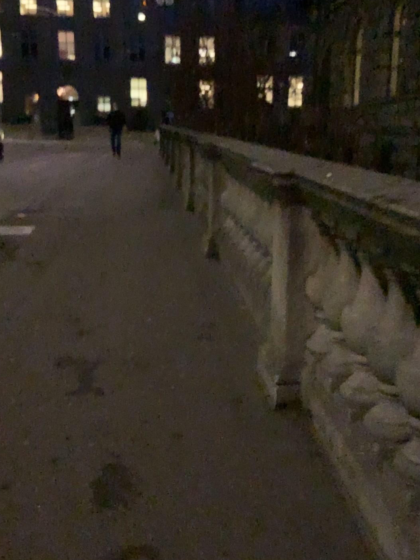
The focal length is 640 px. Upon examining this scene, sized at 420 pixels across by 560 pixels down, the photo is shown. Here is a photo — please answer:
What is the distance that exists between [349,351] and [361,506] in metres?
0.63

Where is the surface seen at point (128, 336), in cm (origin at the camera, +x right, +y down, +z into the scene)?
(-48, 33, 377)

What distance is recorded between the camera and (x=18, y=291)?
15.4 feet

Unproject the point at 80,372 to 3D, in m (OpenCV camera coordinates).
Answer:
(-0.65, 0.47, 3.27)

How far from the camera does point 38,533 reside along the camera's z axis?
6.72ft

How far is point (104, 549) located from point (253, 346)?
180 centimetres

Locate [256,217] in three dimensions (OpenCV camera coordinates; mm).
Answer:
(343, -457, 4664)

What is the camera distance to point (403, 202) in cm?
161

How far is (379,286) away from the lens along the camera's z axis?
7.18ft

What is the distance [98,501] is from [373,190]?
137cm

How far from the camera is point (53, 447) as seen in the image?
8.40 feet

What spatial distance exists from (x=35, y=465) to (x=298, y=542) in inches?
40.8

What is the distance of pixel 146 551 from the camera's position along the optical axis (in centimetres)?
195

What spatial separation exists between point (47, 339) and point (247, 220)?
1.79 meters

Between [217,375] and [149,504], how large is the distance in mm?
1105

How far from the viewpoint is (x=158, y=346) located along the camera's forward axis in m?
3.64

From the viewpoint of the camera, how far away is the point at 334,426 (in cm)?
237

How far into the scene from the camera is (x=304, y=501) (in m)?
2.16
